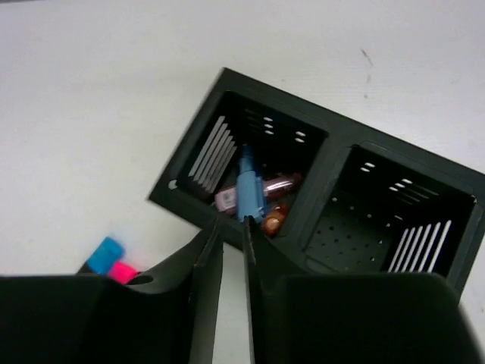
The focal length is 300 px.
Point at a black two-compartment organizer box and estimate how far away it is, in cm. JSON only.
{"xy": [380, 204], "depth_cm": 26.1}
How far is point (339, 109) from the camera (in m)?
0.33
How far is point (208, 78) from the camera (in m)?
0.35
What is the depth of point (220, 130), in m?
0.23
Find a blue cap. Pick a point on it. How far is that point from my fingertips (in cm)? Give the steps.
Where the fingertips would meet: pixel (233, 223), depth ≈ 14.9 cm
Blue cap: pixel (110, 252), depth ≈ 30.5 cm
Forward = object depth - fingertip depth = 30.5 - 14.9 = 15.6 cm
Right of the fingertips ≈ -13.2 cm
Down from the fingertips ≈ 5.0 cm
Straight-line distance = √(forward² + right² + down²) = √(15.6² + (-13.2)² + 5.0²) = 21.0 cm
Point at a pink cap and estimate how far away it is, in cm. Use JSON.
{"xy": [120, 272], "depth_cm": 30.0}
